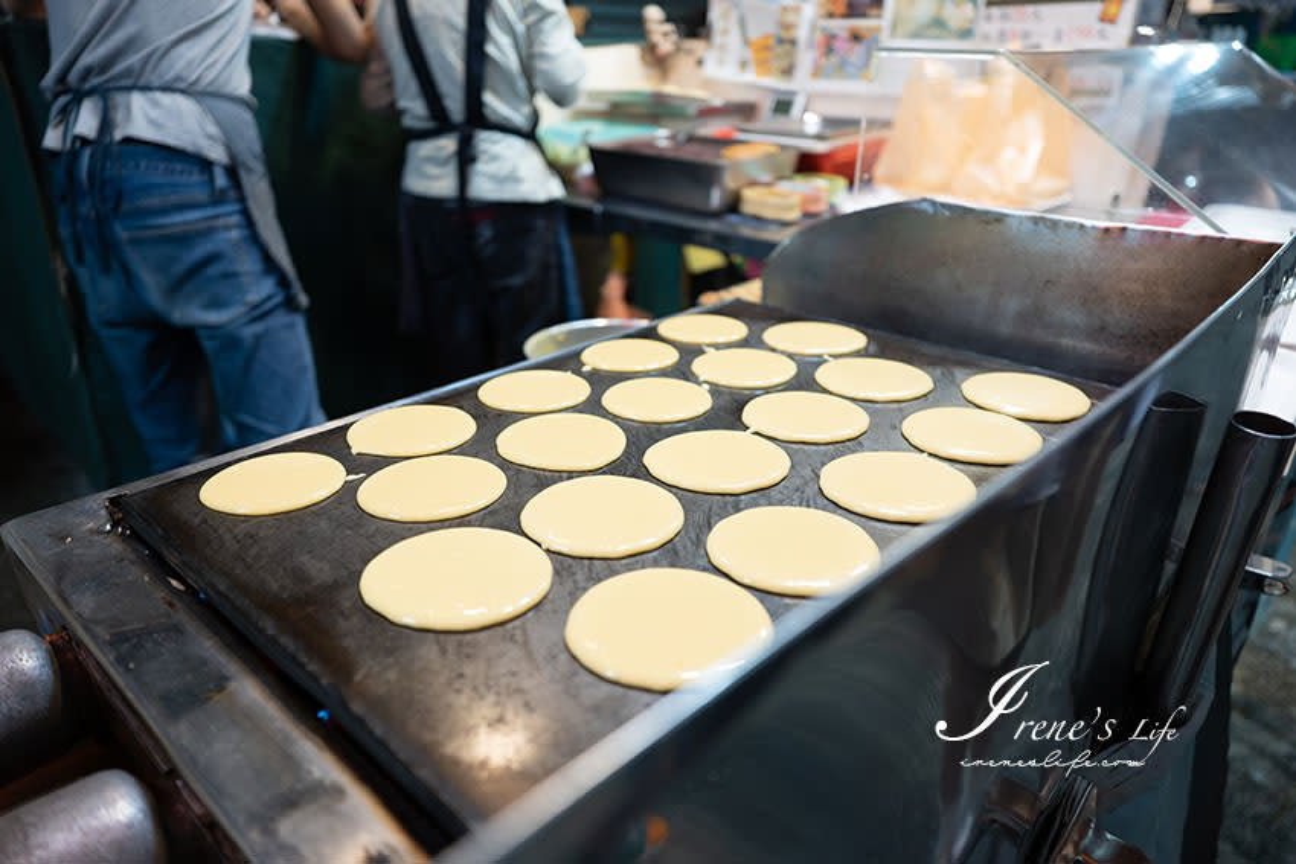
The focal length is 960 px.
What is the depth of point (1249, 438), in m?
0.689
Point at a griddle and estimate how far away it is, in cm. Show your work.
Location: (525, 660)
Opposite edges: (258, 645), (1104, 386)
Apparent size = sqrt((1104 - 258)**2 + (645 - 386)**2) = 885 px
Actual size ~ 57.1 cm
Depth = focal length * actual size / apparent size = 960 * 57.1 / 885 = 61.9 cm
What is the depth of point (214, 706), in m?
0.569
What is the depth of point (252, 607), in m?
0.636
